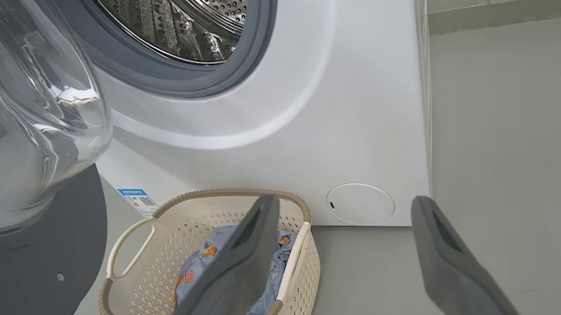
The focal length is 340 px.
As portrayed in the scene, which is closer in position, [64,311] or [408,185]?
[64,311]

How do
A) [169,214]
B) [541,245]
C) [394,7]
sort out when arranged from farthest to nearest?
[169,214] > [541,245] > [394,7]

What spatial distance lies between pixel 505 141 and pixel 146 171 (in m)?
0.624

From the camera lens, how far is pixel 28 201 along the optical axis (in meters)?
0.271

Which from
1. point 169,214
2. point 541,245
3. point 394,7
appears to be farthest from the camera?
point 169,214

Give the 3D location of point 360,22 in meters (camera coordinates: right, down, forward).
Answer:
(0.072, -0.122, 0.291)

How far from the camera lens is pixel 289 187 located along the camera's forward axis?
496mm

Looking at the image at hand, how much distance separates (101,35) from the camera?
0.436m

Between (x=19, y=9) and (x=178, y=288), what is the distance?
40.3 cm

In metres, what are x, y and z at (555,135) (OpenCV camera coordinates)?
(0.480, -0.037, 0.513)

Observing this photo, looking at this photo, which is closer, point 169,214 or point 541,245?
point 541,245

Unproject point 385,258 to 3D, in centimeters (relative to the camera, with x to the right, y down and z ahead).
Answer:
(15.5, 15.2, 48.2)

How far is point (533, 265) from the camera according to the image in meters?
0.390

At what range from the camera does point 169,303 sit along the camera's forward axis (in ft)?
1.755

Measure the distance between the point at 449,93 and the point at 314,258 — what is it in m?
0.499

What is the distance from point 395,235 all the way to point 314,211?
0.428 ft

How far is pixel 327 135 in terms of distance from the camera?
0.400 m

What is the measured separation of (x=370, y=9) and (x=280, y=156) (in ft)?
0.749

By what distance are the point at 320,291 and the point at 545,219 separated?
341 millimetres

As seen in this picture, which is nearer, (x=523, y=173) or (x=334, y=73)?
(x=334, y=73)

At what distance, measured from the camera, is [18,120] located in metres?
0.248

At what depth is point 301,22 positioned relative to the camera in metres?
0.327

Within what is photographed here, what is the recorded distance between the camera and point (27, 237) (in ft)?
0.926
